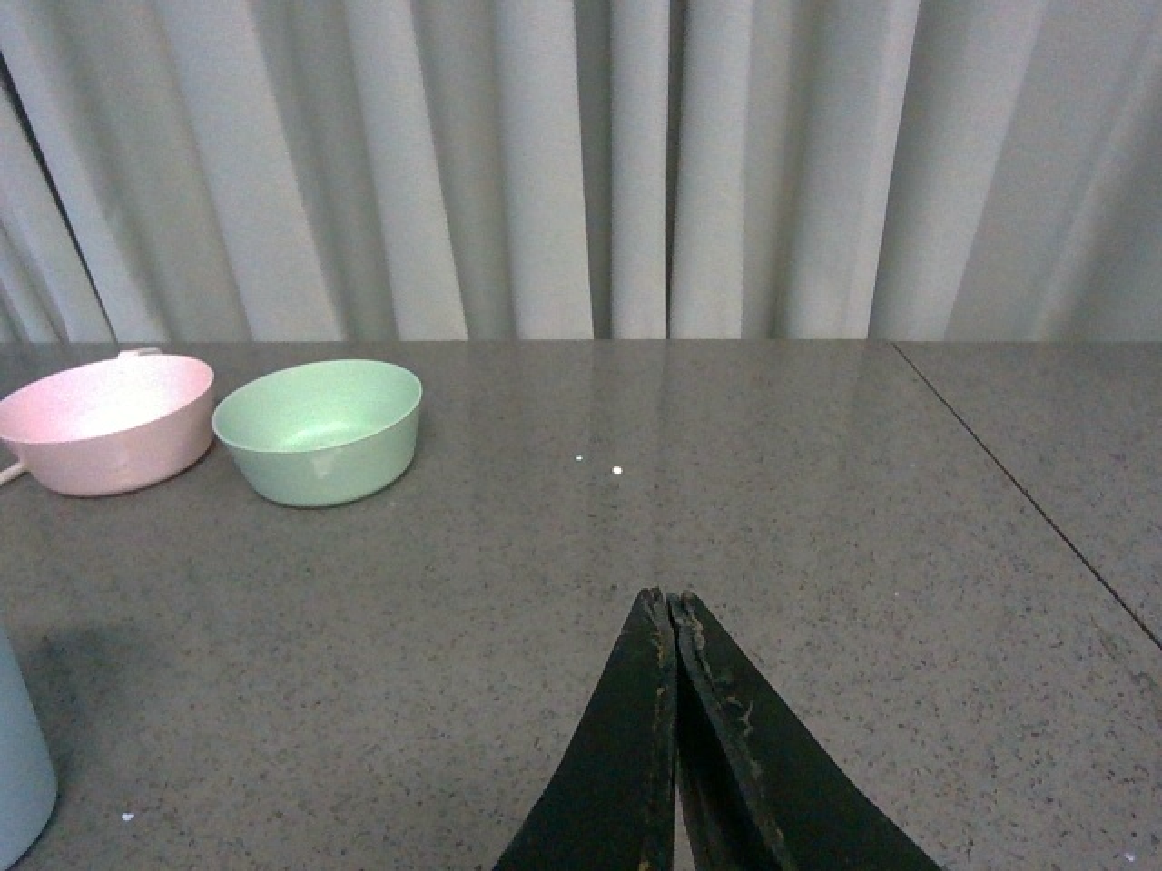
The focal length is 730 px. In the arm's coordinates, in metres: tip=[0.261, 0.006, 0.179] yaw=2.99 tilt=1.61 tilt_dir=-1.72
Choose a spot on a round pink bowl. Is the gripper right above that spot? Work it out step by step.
Round pink bowl: pixel (106, 452)
Spot straight below the gripper: below the picture
Error right in the picture ≈ -0.277 m
Error up in the picture ≈ 0.268 m
Picture right, in the arm's axes = (cos(yaw), sin(yaw)) = (cos(2.99), sin(2.99)) = (-0.989, 0.151)
Picture up, in the arm's axes = (-sin(yaw), cos(yaw)) = (-0.151, -0.989)
Move = error right * picture right + error up * picture up = -0.277 * (-0.989, 0.151) + 0.268 * (-0.151, -0.989) = (0.233, -0.307) m
Target = tip + move = (0.261, 0.006) + (0.233, -0.307) = (0.494, -0.301) m
Distance to move = sqrt(0.233^2 + (-0.307)^2) = 0.385 m
Lined up (within 0.02 m)? 0.385 >= 0.02, so no
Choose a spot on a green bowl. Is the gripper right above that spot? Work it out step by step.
Green bowl: pixel (329, 418)
Spot straight below the gripper: below the picture
Error right in the picture ≈ -0.182 m
Error up in the picture ≈ 0.352 m
Picture right, in the arm's axes = (cos(yaw), sin(yaw)) = (cos(2.99), sin(2.99)) = (-0.989, 0.151)
Picture up, in the arm's axes = (-sin(yaw), cos(yaw)) = (-0.151, -0.989)
Move = error right * picture right + error up * picture up = -0.182 * (-0.989, 0.151) + 0.352 * (-0.151, -0.989) = (0.127, -0.376) m
Target = tip + move = (0.261, 0.006) + (0.127, -0.376) = (0.388, -0.370) m
Distance to move = sqrt(0.127^2 + (-0.376)^2) = 0.397 m
Lined up (within 0.02 m)? 0.397 >= 0.02, so no
